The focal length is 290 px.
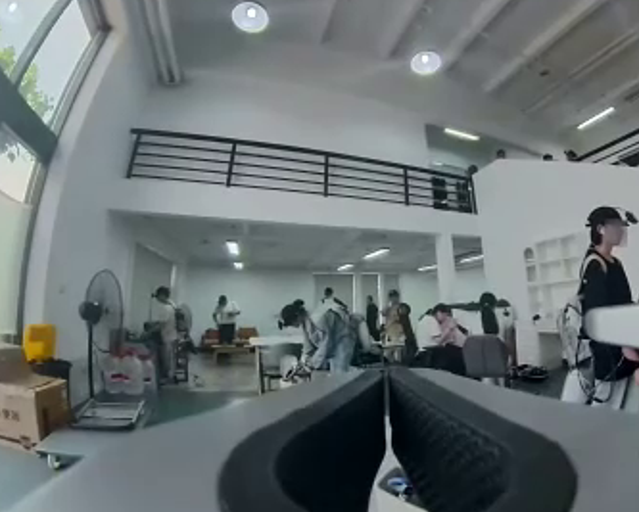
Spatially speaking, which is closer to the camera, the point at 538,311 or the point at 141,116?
the point at 538,311

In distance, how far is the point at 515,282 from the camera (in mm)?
3896

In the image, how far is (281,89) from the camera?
477.2cm

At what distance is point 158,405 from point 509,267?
555.9 cm

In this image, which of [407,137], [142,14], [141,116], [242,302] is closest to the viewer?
[142,14]

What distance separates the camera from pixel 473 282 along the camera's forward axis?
654.3 centimetres

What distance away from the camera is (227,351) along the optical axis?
7.111 m

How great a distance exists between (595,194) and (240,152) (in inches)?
208.41

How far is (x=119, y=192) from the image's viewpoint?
3.837 meters

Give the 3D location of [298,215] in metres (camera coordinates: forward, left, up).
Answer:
(4.398, 0.332, 0.615)

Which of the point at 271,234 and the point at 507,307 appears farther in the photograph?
the point at 271,234

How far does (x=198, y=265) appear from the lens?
7.302 metres

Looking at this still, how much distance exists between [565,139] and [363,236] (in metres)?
7.099

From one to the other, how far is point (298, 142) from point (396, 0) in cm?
316.0

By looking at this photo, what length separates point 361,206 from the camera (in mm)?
4631

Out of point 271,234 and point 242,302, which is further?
point 242,302

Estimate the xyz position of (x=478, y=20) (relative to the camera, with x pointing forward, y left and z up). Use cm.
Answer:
(365.5, -278.9, 436.7)

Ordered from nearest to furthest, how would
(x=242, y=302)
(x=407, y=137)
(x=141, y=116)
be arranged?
(x=141, y=116), (x=407, y=137), (x=242, y=302)

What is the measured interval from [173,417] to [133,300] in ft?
8.582

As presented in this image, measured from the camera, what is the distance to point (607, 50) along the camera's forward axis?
3172 mm

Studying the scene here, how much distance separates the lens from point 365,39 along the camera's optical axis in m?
4.663

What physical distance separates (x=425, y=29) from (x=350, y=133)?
8.631ft

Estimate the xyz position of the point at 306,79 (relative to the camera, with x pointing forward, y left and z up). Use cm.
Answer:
(475.5, 35.0, 326.2)
